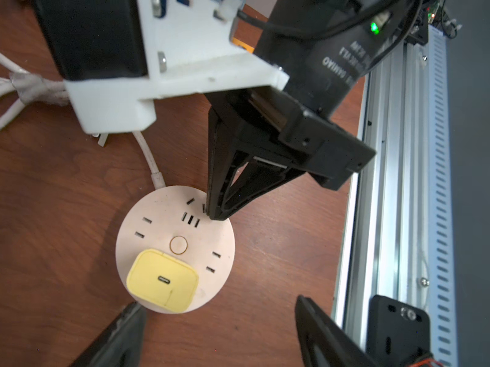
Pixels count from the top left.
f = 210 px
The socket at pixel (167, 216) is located 10 cm from the end effector's fingertips.
